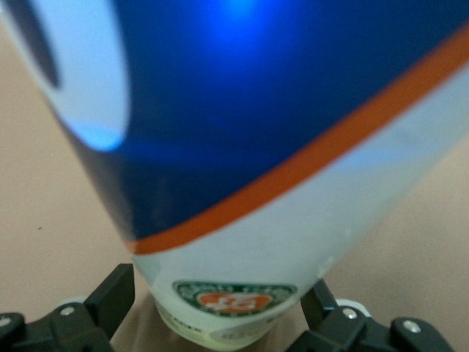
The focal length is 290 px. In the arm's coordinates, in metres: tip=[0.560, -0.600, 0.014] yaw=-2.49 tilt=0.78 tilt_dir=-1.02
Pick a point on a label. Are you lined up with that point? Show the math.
Label: pixel (220, 300)
Going straight down, the gripper lands at: (218, 286)
Offset right in the picture ≈ 0.000 m
Offset up in the picture ≈ -0.023 m
Picture right, in the arm's axes = (cos(yaw), sin(yaw)) = (cos(-2.49), sin(-2.49)) = (-0.795, -0.606)
Picture up, in the arm's axes = (-sin(yaw), cos(yaw)) = (0.606, -0.795)
Move = offset right × picture right + offset up × picture up = 0.000 × (-0.795, -0.606) + (-0.023) × (0.606, -0.795) = (-0.014, 0.018) m
Target = tip + move = (0.560, -0.600) + (-0.014, 0.018) = (0.546, -0.582) m
Length of the move = √((-0.014)² + 0.018²) = 0.023 m
Lined up (within 0.02 m)? 0.023 ≥ 0.02, so no
